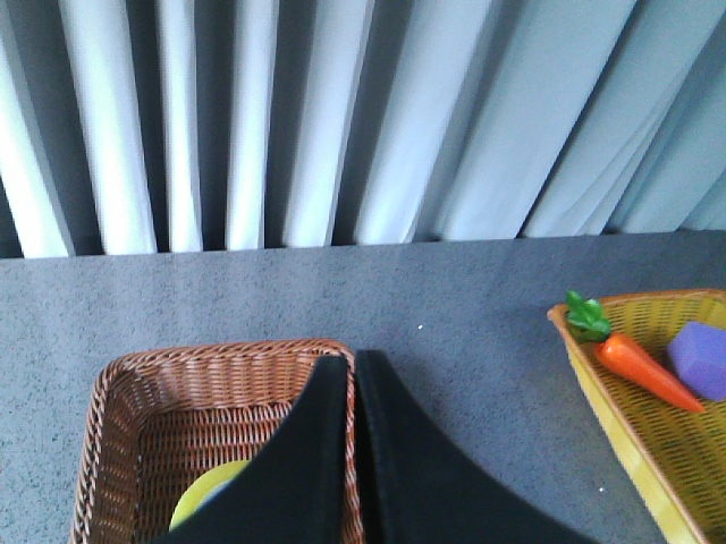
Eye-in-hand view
By what amount is the surface at x=599, y=457 deeper than the surface at x=90, y=490?
160 millimeters
By what amount is the surface at x=344, y=251 deeper than the surface at x=201, y=109?
171 millimeters
Does the camera see the surface at x=564, y=487 from a shorter distance than the surface at x=556, y=384?
yes
Is the surface at x=178, y=171 nearer than 1200 millimeters to the camera or not?
yes
need distance the surface at x=178, y=171 to the surface at x=90, y=490
341 millimeters
From the surface at x=556, y=384, how far is the surface at x=599, y=457?
91 millimeters
How far does the surface at x=344, y=251 sit from the surface at x=201, y=109?
277 millimeters
